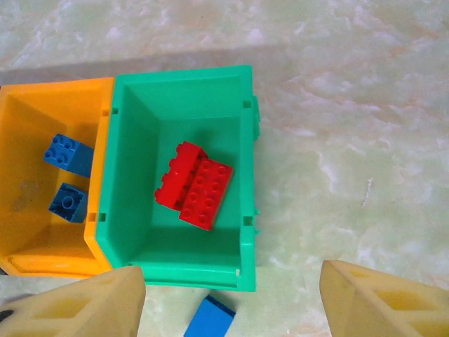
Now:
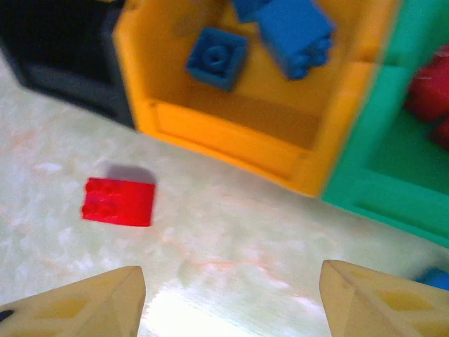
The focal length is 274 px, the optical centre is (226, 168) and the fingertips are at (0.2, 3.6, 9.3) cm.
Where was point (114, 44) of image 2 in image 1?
out of view
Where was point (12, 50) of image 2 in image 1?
out of view
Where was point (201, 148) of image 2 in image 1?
[51, 274]
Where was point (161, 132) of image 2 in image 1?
[25, 272]
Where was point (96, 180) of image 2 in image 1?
out of view
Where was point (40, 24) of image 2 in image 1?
out of view
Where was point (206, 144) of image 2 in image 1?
[53, 271]
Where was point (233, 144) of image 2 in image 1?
[65, 267]
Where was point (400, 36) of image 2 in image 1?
[103, 203]
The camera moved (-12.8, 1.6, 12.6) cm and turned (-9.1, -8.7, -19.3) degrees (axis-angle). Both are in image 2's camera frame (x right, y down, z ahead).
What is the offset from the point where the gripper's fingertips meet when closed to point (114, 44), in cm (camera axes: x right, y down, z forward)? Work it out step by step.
Match in image 1: out of view, so can't triangulate
Estimated depth ≈ 14.2 cm
Right of the camera = (x − centre x) × depth ÷ focal length = (114 − 226) × 14.2 ÷ 274 = -5.8 cm
Down from the camera = (y − centre y) × depth ÷ focal length = (44 − 168) × 14.2 ÷ 274 = -6.4 cm
Offset = (right, down, depth) − fingertips = (-5.8, -6.4, 14.2) − (0.2, 3.6, 9.3) = (-6.0, -10.0, 4.9) cm
If I closed now, would that point be between the fingertips? no
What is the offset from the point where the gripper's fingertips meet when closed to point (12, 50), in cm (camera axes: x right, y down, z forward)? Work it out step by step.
Match in image 1: out of view, so can't triangulate
Estimated depth ≈ 19.6 cm
Right of the camera ≈ -15.5 cm
Down from the camera ≈ -8.6 cm
Offset = (right, down, depth) − fingertips = (-15.5, -8.6, 19.6) − (0.2, 3.6, 9.3) = (-15.7, -12.2, 10.3) cm
If I closed now, would that point be between the fingertips? no
